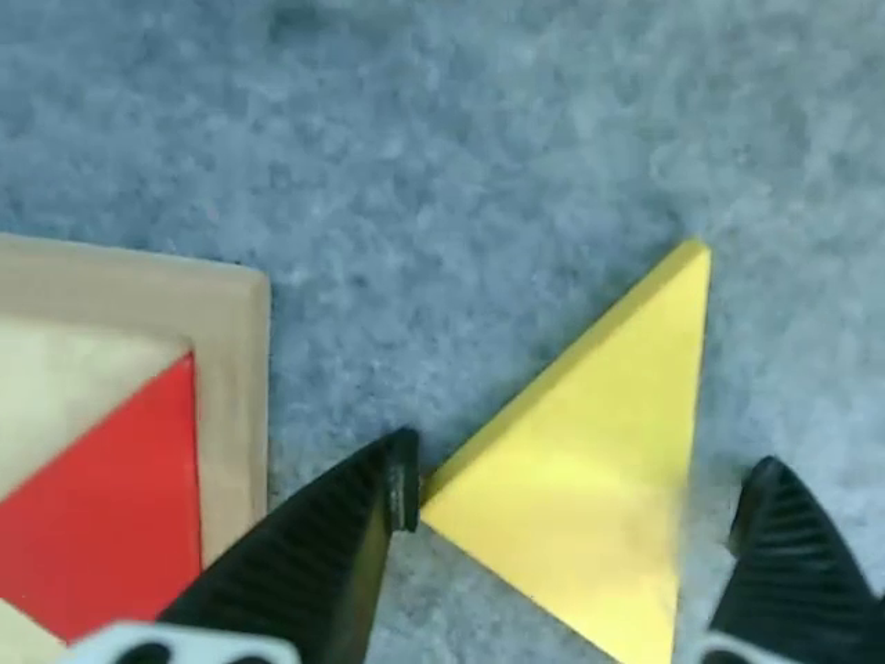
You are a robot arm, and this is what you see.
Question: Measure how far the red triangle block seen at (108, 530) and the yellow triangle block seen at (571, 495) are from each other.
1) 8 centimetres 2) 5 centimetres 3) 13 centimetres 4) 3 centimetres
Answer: 1)

